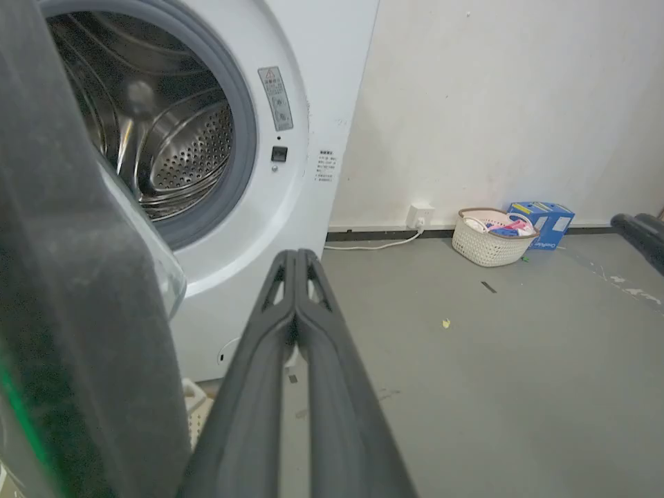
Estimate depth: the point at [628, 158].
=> approximately 154.3 cm
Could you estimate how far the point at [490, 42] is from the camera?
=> approximately 105.0 cm
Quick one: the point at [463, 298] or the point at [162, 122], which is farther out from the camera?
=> the point at [463, 298]
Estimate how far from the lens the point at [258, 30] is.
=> approximately 37.5 cm
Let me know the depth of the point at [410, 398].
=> approximately 74.8 cm
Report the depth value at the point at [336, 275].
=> approximately 107.9 cm
